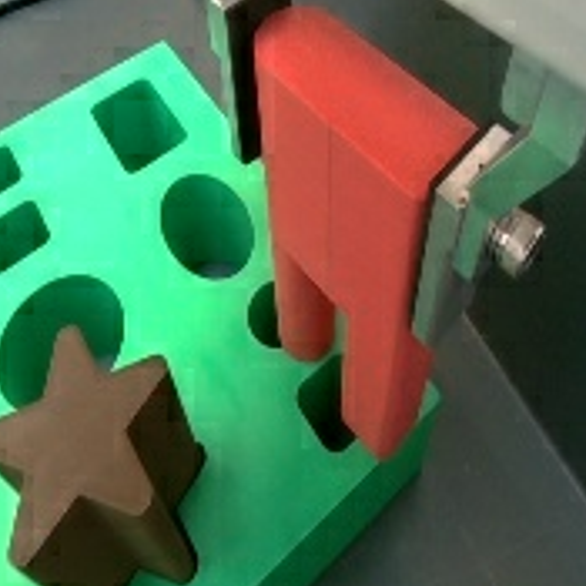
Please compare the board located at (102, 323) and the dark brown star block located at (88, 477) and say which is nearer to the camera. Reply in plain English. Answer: It looks like the dark brown star block is nearer.
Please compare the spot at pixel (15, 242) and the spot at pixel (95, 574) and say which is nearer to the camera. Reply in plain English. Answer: It looks like the spot at pixel (95, 574) is nearer.
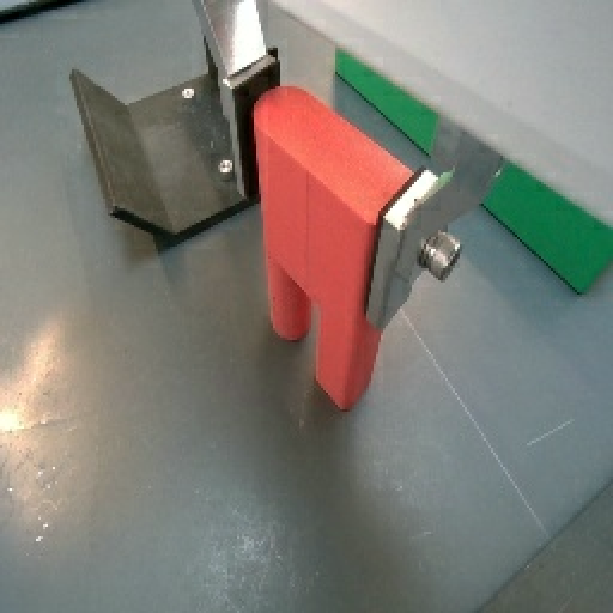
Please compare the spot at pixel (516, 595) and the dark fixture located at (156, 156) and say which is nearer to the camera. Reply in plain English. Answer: It looks like the spot at pixel (516, 595) is nearer.
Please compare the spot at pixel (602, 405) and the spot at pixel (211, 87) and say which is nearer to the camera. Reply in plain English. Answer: It looks like the spot at pixel (602, 405) is nearer.
